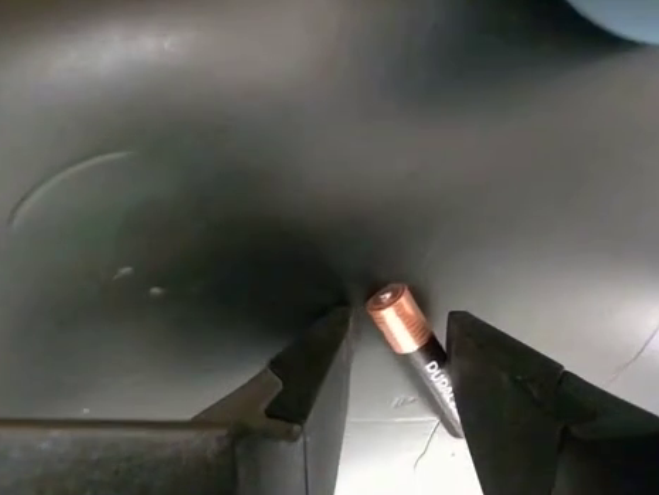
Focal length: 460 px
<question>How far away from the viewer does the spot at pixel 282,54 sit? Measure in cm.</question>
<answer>Roughly 9.1 cm from the viewpoint.</answer>
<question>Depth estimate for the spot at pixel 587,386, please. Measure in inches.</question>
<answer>Looks like 2.5 in.</answer>
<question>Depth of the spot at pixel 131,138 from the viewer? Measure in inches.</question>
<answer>The camera is 3.6 in from the spot at pixel 131,138.</answer>
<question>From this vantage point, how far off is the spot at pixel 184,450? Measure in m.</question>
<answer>I'd estimate 0.035 m.</answer>
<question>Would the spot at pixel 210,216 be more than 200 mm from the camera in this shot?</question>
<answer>no</answer>
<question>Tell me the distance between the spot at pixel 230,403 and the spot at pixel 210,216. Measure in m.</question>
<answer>They're about 0.047 m apart.</answer>
